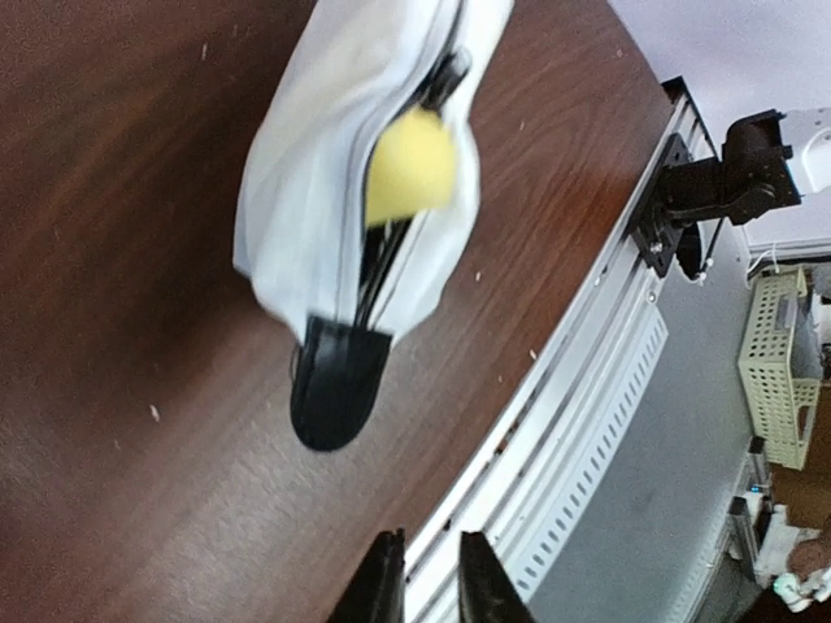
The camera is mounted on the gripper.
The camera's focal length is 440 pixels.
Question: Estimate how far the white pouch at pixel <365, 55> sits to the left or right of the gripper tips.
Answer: 19 mm left

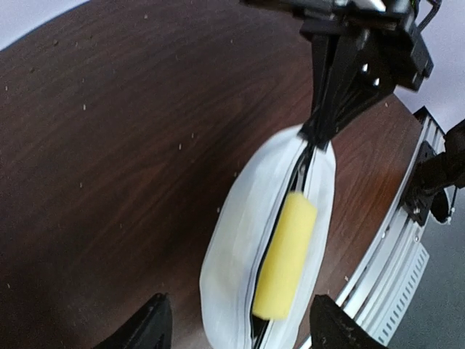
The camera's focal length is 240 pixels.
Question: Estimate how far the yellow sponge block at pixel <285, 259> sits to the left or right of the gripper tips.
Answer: 29 mm right

